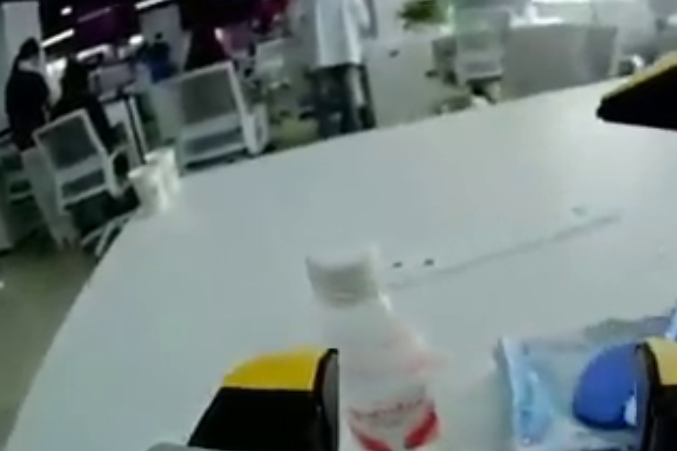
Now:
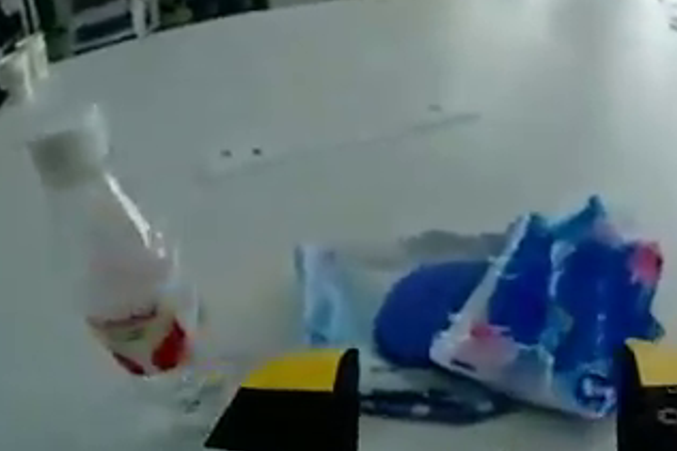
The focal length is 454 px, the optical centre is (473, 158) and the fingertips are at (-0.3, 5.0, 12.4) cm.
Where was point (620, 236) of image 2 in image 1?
out of view
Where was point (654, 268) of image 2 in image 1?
out of view
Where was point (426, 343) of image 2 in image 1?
[619, 410]
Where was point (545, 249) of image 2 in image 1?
out of view
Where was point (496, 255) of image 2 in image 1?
[665, 333]
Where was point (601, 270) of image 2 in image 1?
out of view
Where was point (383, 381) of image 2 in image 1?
[587, 443]
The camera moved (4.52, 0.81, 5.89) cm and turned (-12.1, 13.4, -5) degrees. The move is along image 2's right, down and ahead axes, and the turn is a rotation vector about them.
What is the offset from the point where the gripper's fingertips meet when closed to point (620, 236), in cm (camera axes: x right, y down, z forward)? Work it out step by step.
In image 1: out of view, so can't triangulate
Depth ~ 29.2 cm
Right of the camera ~ 9.9 cm
Down from the camera ~ 5.2 cm
From the fingertips = (right, down, depth) - fingertips = (9.9, 5.2, 29.2) - (-0.3, 5.0, 12.4) = (10.2, 0.2, 16.8) cm
Between the fingers? no
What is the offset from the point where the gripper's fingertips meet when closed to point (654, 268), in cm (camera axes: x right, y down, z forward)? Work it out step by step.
In image 1: out of view, so can't triangulate
Depth ~ 26.8 cm
Right of the camera ~ 11.5 cm
Down from the camera ~ 7.0 cm
From the fingertips = (right, down, depth) - fingertips = (11.5, 7.0, 26.8) - (-0.3, 5.0, 12.4) = (11.8, 2.0, 14.4) cm
Between the fingers? no
